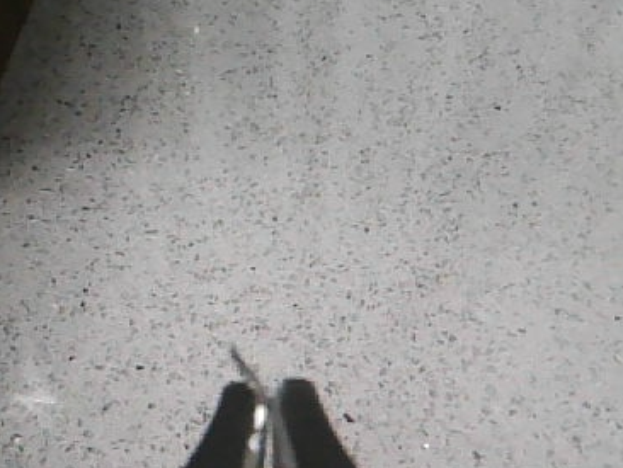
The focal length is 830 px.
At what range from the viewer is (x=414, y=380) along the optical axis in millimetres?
286

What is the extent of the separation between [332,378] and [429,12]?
18.4 cm

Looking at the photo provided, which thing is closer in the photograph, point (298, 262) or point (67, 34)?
point (298, 262)

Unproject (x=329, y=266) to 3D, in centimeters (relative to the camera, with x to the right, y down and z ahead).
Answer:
(0.7, 1.2, 30.8)

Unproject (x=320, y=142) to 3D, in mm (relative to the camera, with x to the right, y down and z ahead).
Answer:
(4, -37, 338)

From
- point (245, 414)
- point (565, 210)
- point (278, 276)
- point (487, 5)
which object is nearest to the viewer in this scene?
point (245, 414)

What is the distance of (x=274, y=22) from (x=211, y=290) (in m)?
0.138

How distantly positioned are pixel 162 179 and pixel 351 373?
4.21 inches

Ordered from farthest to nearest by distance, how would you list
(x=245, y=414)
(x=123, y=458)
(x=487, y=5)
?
(x=487, y=5), (x=123, y=458), (x=245, y=414)

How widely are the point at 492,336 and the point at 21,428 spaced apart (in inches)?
6.39

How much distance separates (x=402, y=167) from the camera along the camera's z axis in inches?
13.12

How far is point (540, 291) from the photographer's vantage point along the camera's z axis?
0.306 m

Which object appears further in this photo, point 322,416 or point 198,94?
point 198,94

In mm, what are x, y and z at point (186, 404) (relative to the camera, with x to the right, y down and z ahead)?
(-42, 57, 278)

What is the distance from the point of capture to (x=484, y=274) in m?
0.309

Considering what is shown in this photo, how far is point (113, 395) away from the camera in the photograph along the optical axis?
278 millimetres

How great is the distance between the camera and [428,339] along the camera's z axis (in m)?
0.294

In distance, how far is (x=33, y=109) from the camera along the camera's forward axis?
1.113 feet

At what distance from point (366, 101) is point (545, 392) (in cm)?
13.8

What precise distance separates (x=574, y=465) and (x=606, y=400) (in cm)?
2.6

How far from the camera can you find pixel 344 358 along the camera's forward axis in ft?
0.948

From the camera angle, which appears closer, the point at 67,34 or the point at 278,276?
the point at 278,276

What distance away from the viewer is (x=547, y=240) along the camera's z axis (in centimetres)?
31.8
